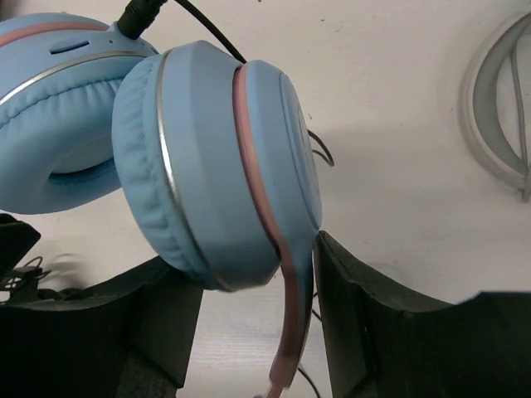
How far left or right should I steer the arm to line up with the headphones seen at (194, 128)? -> Left by 0.6 inches
